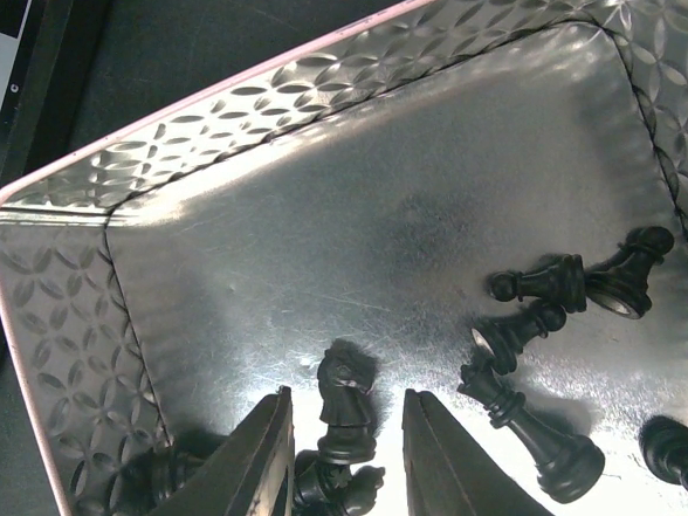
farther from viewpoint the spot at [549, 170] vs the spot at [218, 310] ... The spot at [218, 310]
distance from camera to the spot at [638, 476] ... 12.9 cm
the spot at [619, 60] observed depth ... 12.5 cm
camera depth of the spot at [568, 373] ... 13.1 cm
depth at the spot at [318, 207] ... 14.3 cm
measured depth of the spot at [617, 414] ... 12.9 cm
